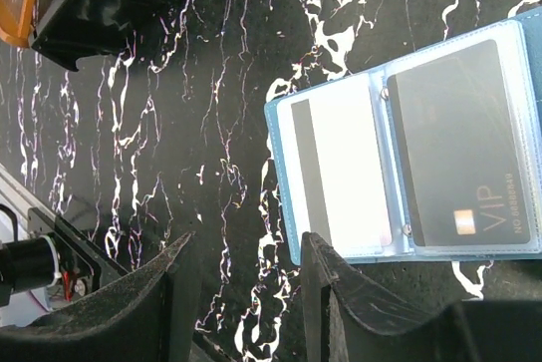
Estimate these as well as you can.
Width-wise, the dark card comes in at 5.1 centimeters.
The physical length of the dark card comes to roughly 8.5 centimeters.
